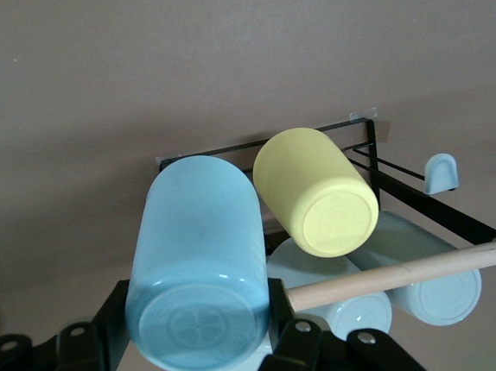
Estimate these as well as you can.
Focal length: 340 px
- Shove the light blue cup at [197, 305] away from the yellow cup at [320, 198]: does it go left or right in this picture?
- left
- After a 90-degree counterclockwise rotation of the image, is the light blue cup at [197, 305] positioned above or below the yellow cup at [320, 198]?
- below
